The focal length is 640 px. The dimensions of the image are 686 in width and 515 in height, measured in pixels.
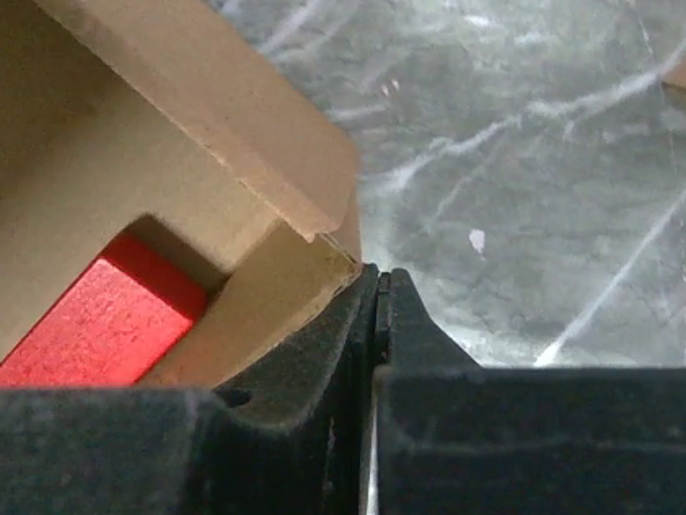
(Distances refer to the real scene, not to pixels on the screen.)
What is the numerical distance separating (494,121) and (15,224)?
5.11 inches

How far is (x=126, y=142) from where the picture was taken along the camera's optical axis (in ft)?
0.547

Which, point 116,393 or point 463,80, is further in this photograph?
point 463,80

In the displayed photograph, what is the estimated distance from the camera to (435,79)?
5.77 inches

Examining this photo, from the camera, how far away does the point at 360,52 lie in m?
0.148

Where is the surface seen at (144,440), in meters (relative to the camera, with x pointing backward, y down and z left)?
(-0.034, 0.009, 0.010)

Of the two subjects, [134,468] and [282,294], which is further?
[282,294]

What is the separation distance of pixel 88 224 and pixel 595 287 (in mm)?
133

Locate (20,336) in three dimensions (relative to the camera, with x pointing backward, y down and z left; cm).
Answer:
(-19.5, 2.2, 9.2)

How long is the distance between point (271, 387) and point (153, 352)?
10.1 centimetres

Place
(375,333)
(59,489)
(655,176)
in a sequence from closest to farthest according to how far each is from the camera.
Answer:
(59,489) < (375,333) < (655,176)

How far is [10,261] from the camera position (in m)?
0.185

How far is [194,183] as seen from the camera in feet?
0.551

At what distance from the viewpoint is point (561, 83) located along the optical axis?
141 mm

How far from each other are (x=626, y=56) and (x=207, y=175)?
105mm

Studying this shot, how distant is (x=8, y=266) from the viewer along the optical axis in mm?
186

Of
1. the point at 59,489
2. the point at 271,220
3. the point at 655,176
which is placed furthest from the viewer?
the point at 271,220

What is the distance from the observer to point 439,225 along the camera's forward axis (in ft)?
0.521

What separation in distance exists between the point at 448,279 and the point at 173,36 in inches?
3.39

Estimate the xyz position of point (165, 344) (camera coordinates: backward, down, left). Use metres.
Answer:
(-0.174, 0.022, 0.046)

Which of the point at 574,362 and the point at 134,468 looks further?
the point at 574,362

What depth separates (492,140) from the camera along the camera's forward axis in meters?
0.149

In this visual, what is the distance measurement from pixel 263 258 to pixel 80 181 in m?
0.052
